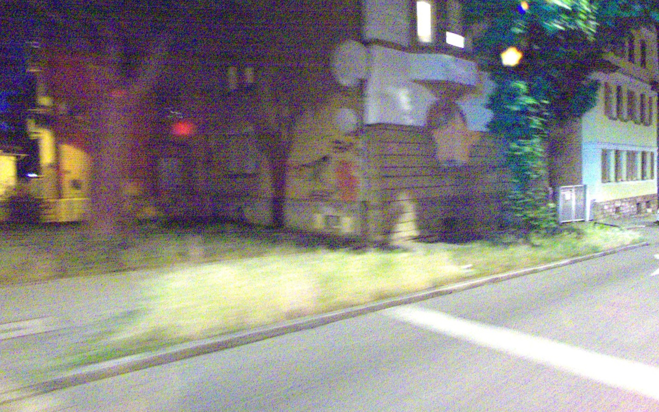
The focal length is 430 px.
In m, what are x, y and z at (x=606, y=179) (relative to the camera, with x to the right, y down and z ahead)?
(12.95, -1.19, 19.58)

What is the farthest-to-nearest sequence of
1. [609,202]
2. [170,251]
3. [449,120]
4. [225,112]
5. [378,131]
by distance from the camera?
[609,202] → [225,112] → [449,120] → [378,131] → [170,251]

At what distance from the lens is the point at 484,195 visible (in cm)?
1340

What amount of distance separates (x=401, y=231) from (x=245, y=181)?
7.48m

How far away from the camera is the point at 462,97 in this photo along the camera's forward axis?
1268 centimetres

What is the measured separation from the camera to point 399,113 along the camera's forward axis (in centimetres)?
1101

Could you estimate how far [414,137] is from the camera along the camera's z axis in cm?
1132

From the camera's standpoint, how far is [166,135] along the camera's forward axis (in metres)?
19.0

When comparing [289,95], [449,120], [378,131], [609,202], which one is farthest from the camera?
[609,202]

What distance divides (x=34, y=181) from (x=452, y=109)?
20.2m

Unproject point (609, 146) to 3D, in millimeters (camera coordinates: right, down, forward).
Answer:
(13210, -2667, 19646)

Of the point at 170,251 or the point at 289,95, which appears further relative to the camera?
the point at 289,95

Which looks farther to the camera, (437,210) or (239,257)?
(437,210)

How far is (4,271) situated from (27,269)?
0.27 metres

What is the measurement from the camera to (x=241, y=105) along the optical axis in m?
16.3

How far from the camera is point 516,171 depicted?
32.4ft

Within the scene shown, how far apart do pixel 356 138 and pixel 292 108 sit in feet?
10.8

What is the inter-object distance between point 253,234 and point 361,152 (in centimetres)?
352

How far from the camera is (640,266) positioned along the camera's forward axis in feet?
27.3

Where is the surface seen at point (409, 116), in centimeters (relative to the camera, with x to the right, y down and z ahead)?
(212, -228, 1123)

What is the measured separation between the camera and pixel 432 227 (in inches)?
467

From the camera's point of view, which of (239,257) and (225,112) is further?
(225,112)

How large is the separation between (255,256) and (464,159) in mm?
7353
